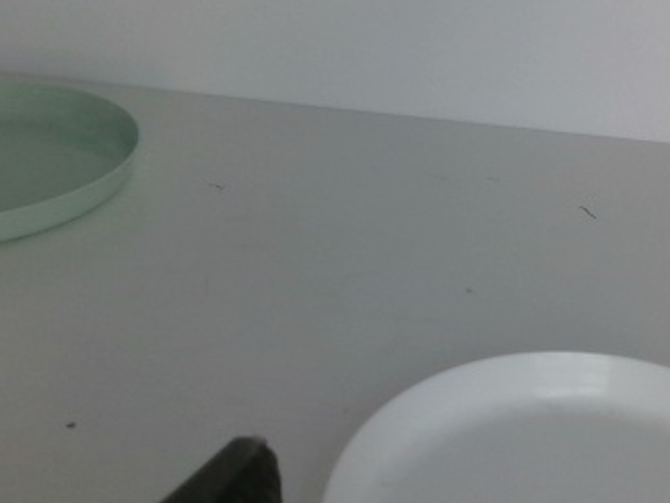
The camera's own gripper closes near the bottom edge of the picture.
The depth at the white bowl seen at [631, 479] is 358 millimetres.
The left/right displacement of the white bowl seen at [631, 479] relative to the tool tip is 57 millimetres to the right.
